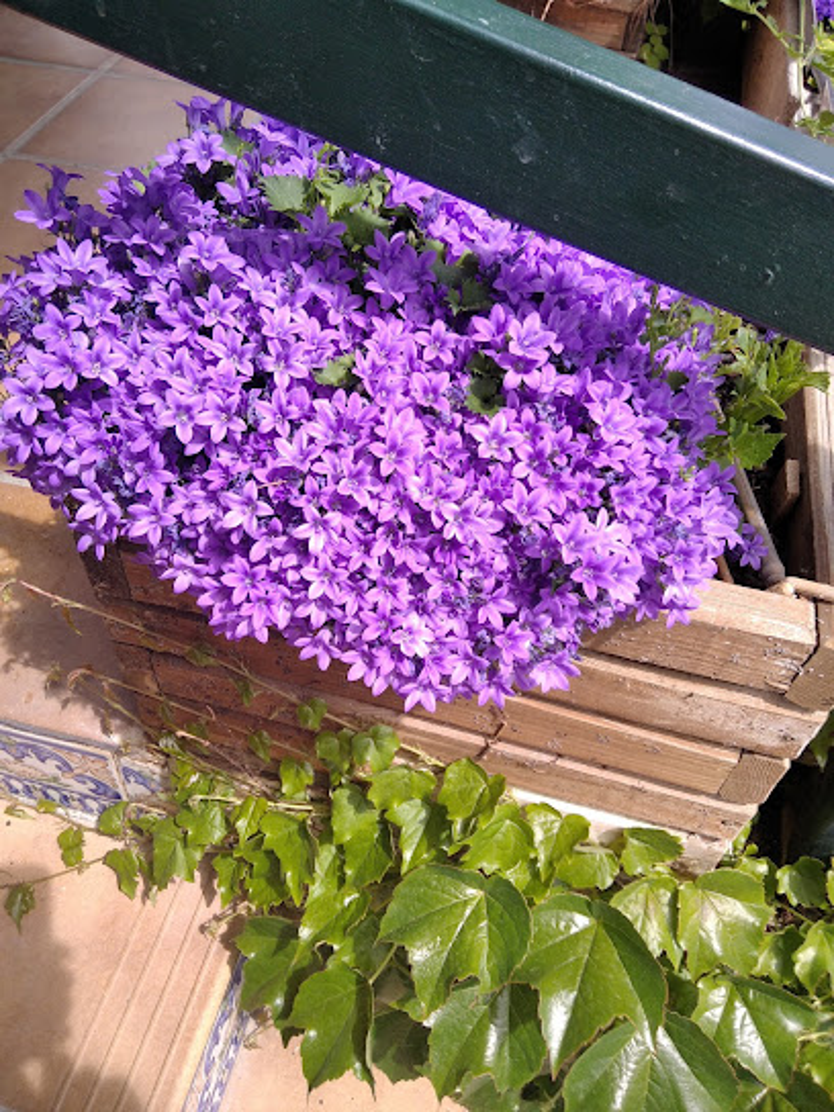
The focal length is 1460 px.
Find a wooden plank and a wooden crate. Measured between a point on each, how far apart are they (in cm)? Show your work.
Wooden plank: at (689, 706), depth ≈ 88.5 cm
Wooden crate: at (554, 745), depth ≈ 95.4 cm
Difference across the image ≈ 8.2 cm
Depth difference = 95.4 - 88.5 = 6.9 cm
Straight-line distance = √(difference across the image² + depth difference²) = √(8.2² + 6.9²) = 10.7 cm
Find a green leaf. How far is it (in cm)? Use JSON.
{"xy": [589, 971], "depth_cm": 83.3}
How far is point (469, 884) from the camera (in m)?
0.87
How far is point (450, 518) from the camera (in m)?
0.78
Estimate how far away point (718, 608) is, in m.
0.83
